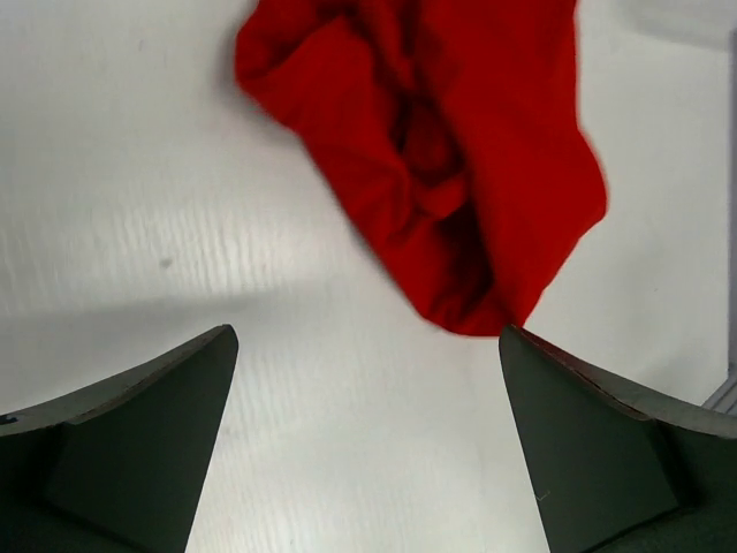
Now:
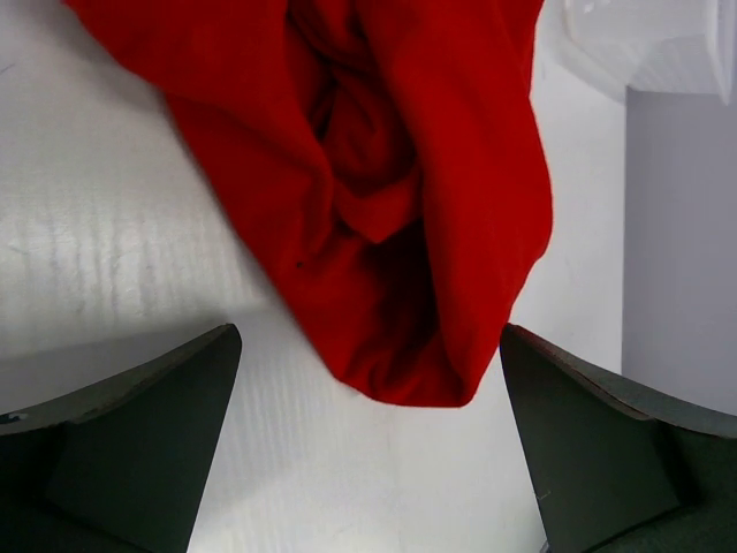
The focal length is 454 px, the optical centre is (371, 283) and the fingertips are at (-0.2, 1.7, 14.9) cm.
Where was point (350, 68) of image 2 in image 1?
[420, 98]
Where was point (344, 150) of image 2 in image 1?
[417, 156]
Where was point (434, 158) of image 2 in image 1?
[478, 158]
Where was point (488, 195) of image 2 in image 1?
[526, 178]
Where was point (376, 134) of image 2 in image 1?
[438, 144]
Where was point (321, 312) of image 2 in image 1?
[409, 269]
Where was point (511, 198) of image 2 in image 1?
[553, 176]
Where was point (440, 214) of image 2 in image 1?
[485, 196]
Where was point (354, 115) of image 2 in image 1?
[422, 132]
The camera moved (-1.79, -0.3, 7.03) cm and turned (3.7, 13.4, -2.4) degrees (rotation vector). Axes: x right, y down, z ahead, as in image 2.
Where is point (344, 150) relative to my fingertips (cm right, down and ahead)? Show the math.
In image 1: (417, 156)
Lens distortion: small
With the camera's turn undone = (417, 156) rotated by (-3.7, -13.4, 2.4) degrees = (315, 187)
Disparity in y = 187 - 150 = 37 px
Pixels from centre = 187 - 283 = -96 px
Depth = (focal length * move down - pixels from centre * move ahead) / disparity = (454 * (-0.3) - (-96) * 7.03) / 37 = (-136.2 - (-674.88)) / 37 = 538.68 / 37 = 14.6 cm
Right of the camera = (x - centre x) * depth / focal length = (344 - 371) * 14.6 / 454 = -0.9 cm
Down from the camera = (y - centre y) * depth / focal length = (150 - 283) * 14.6 / 454 = -4.3 cm
Offset = (right, down, depth) - fingertips = (-0.9, -4.3, 14.6) - (-0.2, 1.7, 14.9) = (-0.7, -6.0, -0.3) cm
Between the fingers? no
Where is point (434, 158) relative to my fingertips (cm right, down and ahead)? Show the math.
In image 1: (478, 158)
Lens distortion: small
With the camera's turn undone = (478, 158) rotated by (-3.7, -13.4, 2.4) degrees = (373, 194)
Disparity in x = 373 - 434 = -61 px
Pixels from centre = 373 - 371 = 2 px
Depth = (focal length * move right - pixels from centre * move ahead) / disparity = (454 * (-1.79) - 2 * 7.03) / (-61) = (-812.66 - 14.06) / (-61) = -826.72 / (-61) = 13.6 cm
Right of the camera = (x - centre x) * depth / focal length = (434 - 371) * 13.6 / 454 = 1.9 cm
Down from the camera = (y - centre y) * depth / focal length = (158 - 283) * 13.6 / 454 = -3.7 cm
Offset = (right, down, depth) - fingertips = (1.9, -3.7, 13.6) - (-0.2, 1.7, 14.9) = (2.1, -5.4, -1.3) cm
Between the fingers? no
